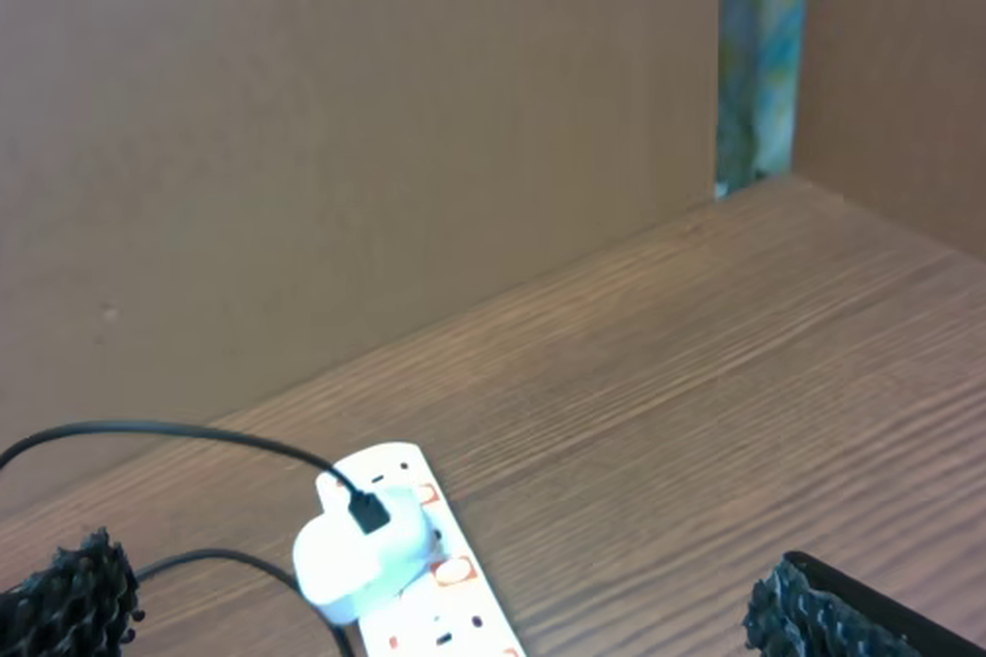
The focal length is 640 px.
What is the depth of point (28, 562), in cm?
43.4
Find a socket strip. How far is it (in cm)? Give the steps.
Position in the image: (443, 648)
Edges: (359, 624), (480, 563)
Size in pixels = √((480 − 359)² + (624 − 563)²) = 136 px
True size ≈ 6.6 cm
Depth = focal length × true size / size in pixels = 640 × 6.6 / 136 = 31.1 cm
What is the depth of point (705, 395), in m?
0.395
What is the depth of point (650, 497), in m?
0.352
